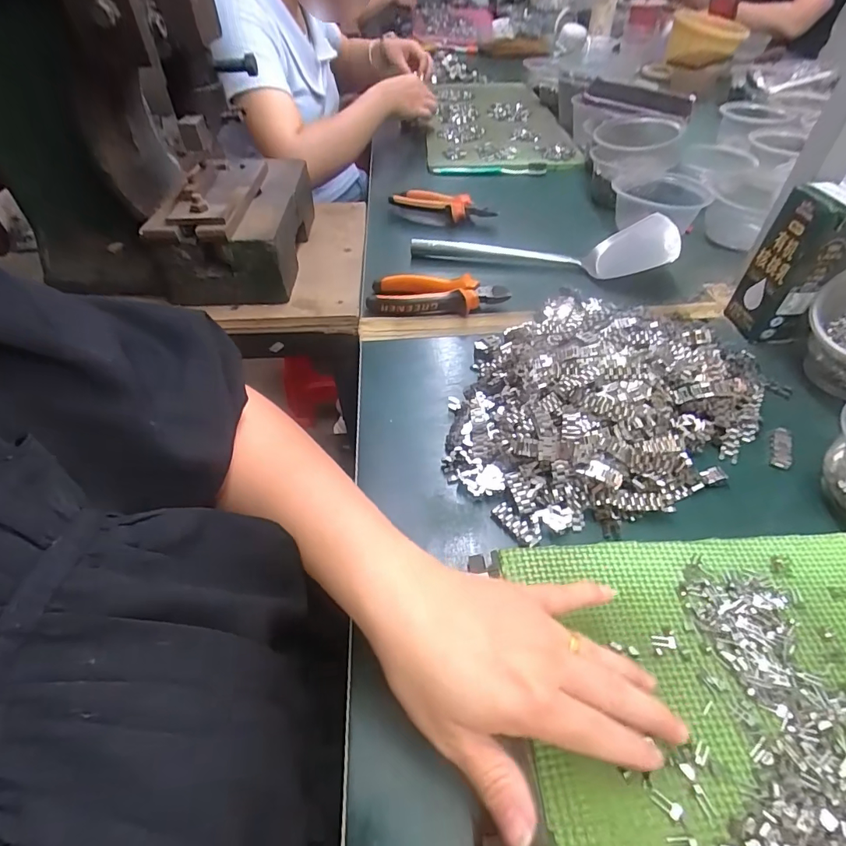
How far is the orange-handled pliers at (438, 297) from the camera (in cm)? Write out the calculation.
Opposite edges: (366, 299), (511, 296)
Real span across the line of sight ≈ 15.5 cm
Span in the image = sqrt((511 - 366)^2 + (299 - 296)^2) = 145 px
Focal length ≈ 460 px
Distance = focal length * real span / span in the image = 460 * 15.5 / 145 = 49.2 cm
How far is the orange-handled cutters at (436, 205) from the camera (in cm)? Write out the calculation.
Opposite edges: (389, 202), (497, 213)
Real span across the line of sight ≈ 14.9 cm
Span in the image = sqrt((497 - 389)^2 + (213 - 202)^2) = 109 px
Distance = focal length * real span / span in the image = 460 * 14.9 / 109 = 62.9 cm
